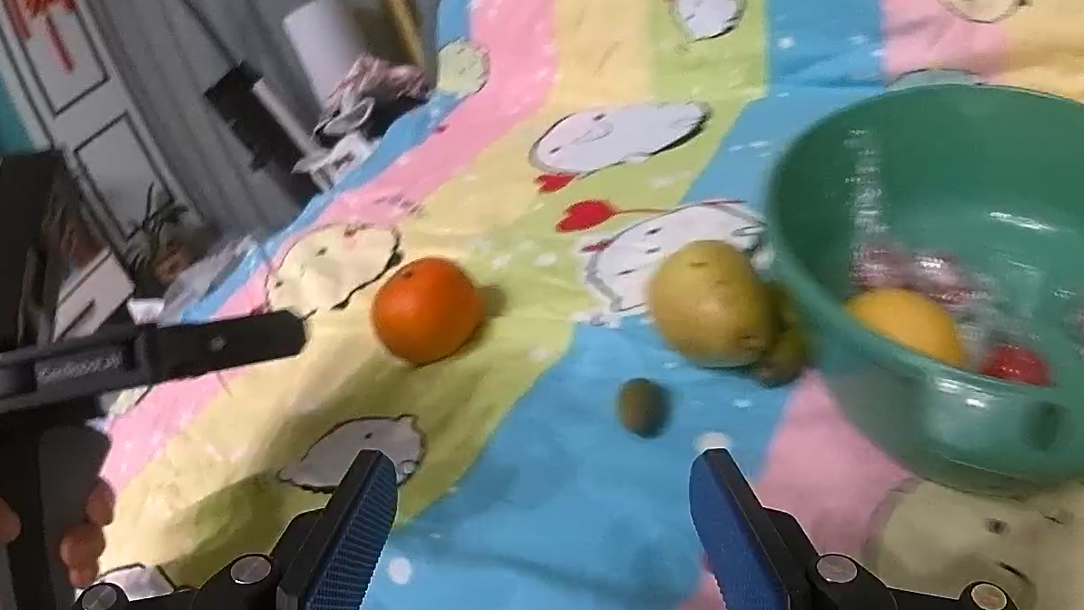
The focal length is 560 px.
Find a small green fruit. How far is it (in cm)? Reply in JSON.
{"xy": [641, 407], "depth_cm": 22.7}
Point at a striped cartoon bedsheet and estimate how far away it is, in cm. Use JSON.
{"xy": [514, 601], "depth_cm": 17.9}
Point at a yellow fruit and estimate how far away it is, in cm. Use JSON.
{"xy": [905, 325], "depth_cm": 16.1}
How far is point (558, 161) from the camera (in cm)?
47.8
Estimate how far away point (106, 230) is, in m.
1.845
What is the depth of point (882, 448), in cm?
17.2
